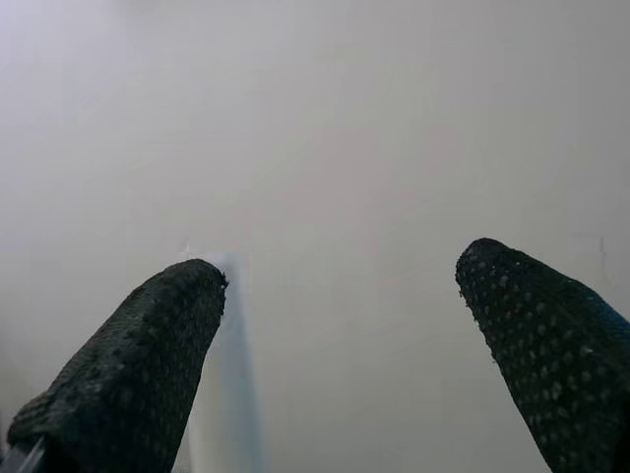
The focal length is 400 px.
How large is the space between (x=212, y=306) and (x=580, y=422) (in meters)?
0.074

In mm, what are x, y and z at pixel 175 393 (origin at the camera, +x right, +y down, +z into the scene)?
(-26, 29, 71)

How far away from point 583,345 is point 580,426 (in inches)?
0.51

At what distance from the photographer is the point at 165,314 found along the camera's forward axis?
72 mm

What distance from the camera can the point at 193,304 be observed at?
0.081m

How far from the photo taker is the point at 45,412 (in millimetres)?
53

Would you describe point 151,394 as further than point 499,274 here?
No

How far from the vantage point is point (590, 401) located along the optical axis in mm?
60

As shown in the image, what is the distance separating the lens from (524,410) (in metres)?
0.075

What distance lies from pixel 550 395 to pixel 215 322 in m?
0.072

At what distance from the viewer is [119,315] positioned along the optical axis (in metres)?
0.069

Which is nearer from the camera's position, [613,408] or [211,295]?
[613,408]

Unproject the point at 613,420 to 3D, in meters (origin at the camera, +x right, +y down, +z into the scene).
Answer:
(0.042, 0.027, 0.057)

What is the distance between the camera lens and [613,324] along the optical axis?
0.064m

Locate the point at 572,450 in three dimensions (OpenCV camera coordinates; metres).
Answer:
(0.041, 0.035, 0.064)

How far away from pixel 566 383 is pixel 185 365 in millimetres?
67

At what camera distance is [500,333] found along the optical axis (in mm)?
83

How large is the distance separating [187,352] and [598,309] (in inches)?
2.94

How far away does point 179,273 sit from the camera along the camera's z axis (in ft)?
0.277

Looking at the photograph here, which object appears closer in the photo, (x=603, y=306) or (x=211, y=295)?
(x=603, y=306)
